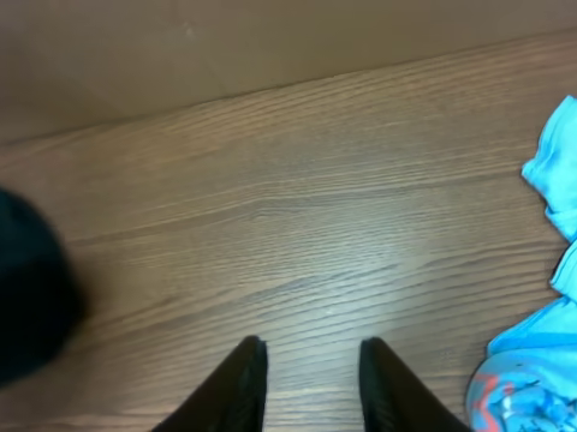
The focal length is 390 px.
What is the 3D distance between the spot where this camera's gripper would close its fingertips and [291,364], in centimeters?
36.2

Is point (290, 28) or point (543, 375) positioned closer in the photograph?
point (543, 375)

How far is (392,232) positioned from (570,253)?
0.183m

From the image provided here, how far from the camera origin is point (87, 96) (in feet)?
1.625

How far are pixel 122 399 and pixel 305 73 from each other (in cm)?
45.3

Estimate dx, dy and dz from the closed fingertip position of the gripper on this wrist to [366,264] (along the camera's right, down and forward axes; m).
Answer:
(0.084, 0.021, 0.347)

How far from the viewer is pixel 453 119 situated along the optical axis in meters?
0.462

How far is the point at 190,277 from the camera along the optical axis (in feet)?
1.580

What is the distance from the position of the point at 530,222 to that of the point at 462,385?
0.630ft

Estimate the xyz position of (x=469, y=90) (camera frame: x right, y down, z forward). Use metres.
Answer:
(0.224, -0.156, 0.467)

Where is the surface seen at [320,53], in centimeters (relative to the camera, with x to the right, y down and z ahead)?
(3.9, -19.5, 46.4)

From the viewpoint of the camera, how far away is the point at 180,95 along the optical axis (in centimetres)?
51.7

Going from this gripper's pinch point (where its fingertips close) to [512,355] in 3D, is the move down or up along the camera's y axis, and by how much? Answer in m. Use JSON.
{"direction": "down", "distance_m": 0.102}

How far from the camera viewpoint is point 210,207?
499 mm

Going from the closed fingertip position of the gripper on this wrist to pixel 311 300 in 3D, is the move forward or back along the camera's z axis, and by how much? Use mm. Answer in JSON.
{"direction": "forward", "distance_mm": 350}

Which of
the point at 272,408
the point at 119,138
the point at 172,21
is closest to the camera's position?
the point at 172,21

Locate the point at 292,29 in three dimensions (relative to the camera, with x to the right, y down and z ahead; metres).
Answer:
(0.005, -0.202, 0.420)

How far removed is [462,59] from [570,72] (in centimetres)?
12.7

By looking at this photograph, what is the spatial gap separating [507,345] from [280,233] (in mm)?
273

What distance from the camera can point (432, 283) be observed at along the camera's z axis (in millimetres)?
422

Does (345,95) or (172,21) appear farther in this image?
(345,95)

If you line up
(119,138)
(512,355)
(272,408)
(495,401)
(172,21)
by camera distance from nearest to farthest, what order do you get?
(495,401), (512,355), (172,21), (272,408), (119,138)

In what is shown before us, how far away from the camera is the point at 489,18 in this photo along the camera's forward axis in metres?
0.431

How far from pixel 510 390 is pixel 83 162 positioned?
58.0 centimetres

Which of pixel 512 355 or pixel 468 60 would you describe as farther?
pixel 468 60

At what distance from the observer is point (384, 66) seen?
49.8 cm

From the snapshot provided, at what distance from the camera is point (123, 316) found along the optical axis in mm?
487
